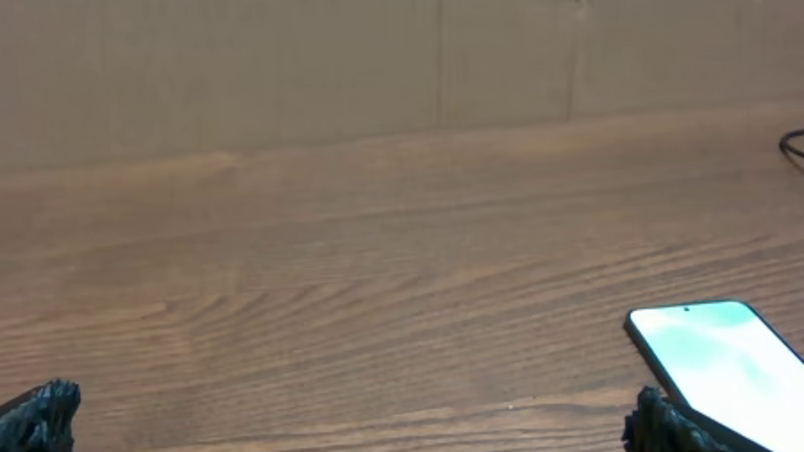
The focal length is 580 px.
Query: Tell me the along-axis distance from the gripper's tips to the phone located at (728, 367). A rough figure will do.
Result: 17 cm or so.
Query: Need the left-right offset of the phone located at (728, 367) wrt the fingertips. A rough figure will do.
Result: Close to 20 cm to the right.
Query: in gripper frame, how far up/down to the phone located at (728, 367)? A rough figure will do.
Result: It's 14 cm down.
